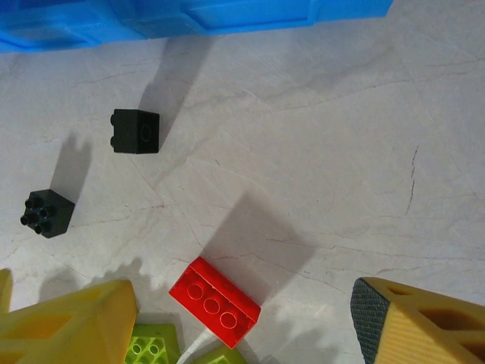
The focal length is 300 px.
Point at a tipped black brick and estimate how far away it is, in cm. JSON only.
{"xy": [136, 131], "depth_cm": 21.0}
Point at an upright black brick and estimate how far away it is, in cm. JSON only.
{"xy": [47, 213], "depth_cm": 24.8}
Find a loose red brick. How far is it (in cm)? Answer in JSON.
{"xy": [214, 302], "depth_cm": 22.1}
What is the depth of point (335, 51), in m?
0.200
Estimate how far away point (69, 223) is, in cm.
27.3
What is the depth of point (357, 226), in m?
0.210
